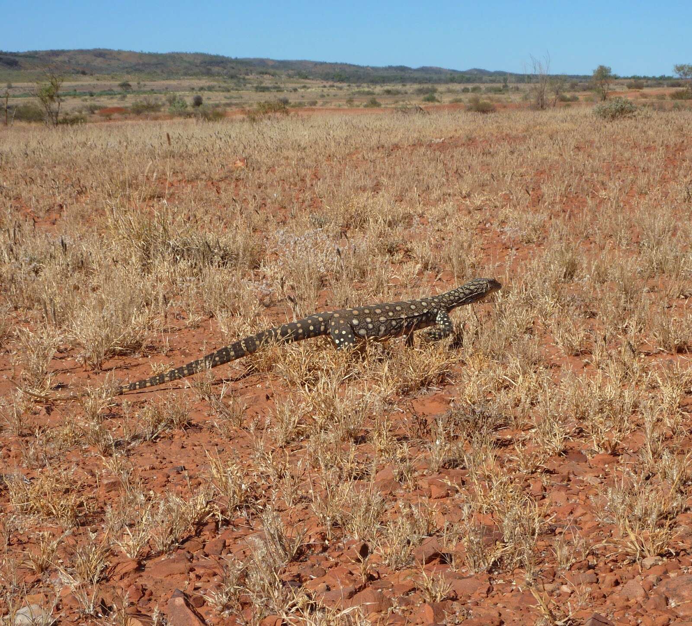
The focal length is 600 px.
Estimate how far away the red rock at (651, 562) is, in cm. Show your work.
Edge pixels: (641, 566), (662, 558)
Actual size ≈ 10.9 cm
Size in pixels = √((662 − 641)² + (566 − 558)²) = 22 px
Distance = focal length × actual size / size in pixels = 600 × 10.9 / 22 = 297.3 cm
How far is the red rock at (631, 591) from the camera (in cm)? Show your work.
Edge pixels: (619, 592), (646, 592)
Actual size ≈ 12.0 cm
Size in pixels = 646 − 619 = 27 px
Distance = focal length × actual size / size in pixels = 600 × 12.0 / 27 = 266.7 cm
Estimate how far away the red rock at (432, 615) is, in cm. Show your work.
Edge pixels: (416, 615), (445, 615)
Actual size ≈ 12.9 cm
Size in pixels = 445 − 416 = 29 px
Distance = focal length × actual size / size in pixels = 600 × 12.9 / 29 = 266.9 cm
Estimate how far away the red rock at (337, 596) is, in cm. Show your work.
Edge pixels: (322, 600), (356, 591)
Actual size ≈ 16.5 cm
Size in pixels = √((356 − 322)² + (600 − 591)²) = 35 px
Distance = focal length × actual size / size in pixels = 600 × 16.5 / 35 = 282.9 cm
